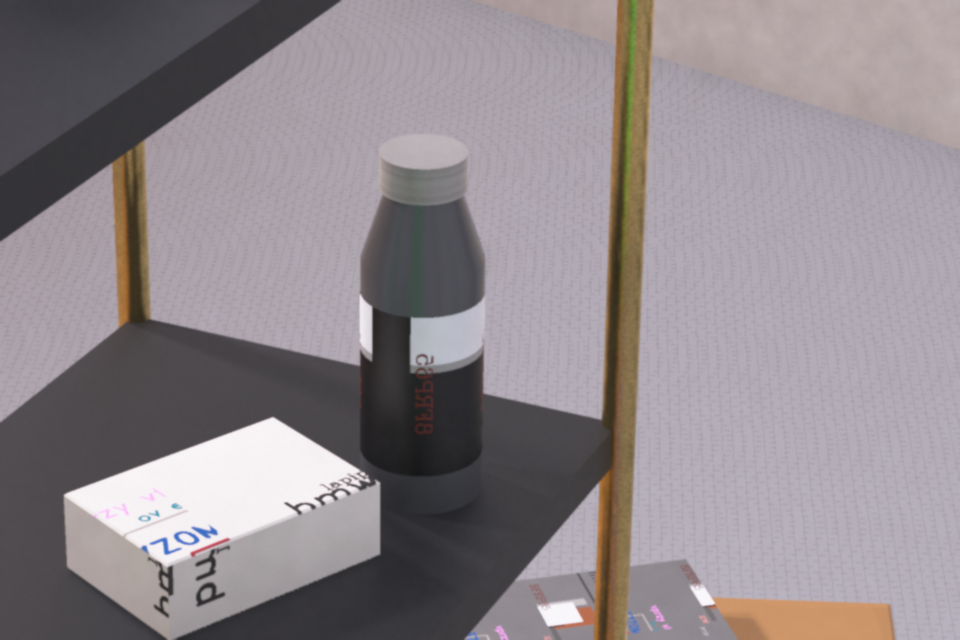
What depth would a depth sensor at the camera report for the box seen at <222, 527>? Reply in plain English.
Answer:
The distance from the camera to the box seen at <222, 527> is 101.4 cm.
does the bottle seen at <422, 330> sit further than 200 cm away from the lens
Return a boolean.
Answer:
False
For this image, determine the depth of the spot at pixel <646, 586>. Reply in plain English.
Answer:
From where the picture was taken, the spot at pixel <646, 586> is about 150.2 cm away.
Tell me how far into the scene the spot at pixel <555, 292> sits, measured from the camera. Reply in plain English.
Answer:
The distance from the camera to the spot at pixel <555, 292> is 348.3 cm.
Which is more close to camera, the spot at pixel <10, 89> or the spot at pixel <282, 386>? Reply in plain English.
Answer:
The spot at pixel <10, 89> and the spot at pixel <282, 386> differ in depth, and the closer of them is the spot at pixel <10, 89>.
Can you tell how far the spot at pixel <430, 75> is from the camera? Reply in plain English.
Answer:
Measured from the camera, the spot at pixel <430, 75> is 405.5 cm away.
